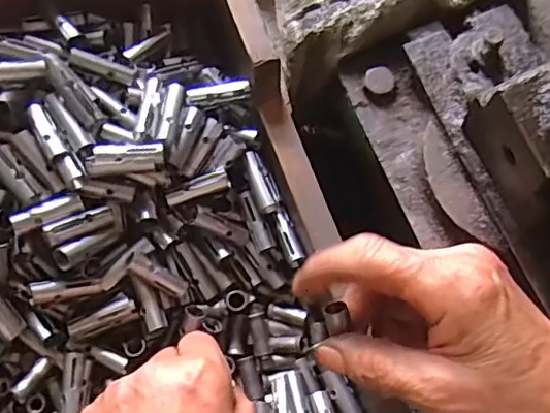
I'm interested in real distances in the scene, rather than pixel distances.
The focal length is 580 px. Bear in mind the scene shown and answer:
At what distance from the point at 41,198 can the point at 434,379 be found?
22.1 cm

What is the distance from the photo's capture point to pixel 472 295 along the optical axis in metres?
0.22

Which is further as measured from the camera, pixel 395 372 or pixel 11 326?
pixel 11 326

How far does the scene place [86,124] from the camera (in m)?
0.32

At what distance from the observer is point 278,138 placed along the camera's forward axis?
0.34 metres

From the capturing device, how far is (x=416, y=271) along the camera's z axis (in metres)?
0.23

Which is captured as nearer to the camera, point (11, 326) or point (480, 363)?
point (480, 363)

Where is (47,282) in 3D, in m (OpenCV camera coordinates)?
(-0.122, 0.041, 0.313)

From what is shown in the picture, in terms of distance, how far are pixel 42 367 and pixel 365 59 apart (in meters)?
0.27

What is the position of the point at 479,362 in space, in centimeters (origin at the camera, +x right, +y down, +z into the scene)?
(8.0, 6.1, 22.6)

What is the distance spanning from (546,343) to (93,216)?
9.13 inches

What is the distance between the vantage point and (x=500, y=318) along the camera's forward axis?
22.5cm

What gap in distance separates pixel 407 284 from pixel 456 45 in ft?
0.63

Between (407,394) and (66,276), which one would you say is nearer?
(407,394)

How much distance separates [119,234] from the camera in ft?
1.10

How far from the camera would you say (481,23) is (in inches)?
14.46

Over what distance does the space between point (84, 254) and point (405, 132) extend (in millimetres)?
206

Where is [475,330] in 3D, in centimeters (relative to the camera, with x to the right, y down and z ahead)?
(7.8, 4.8, 22.4)

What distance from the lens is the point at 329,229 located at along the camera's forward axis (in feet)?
1.07

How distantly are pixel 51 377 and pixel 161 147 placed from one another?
0.468 ft

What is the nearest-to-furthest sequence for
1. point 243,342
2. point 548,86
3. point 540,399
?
1. point 540,399
2. point 548,86
3. point 243,342

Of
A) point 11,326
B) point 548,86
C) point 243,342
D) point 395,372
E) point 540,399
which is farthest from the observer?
point 243,342

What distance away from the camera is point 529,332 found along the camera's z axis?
9.06 inches
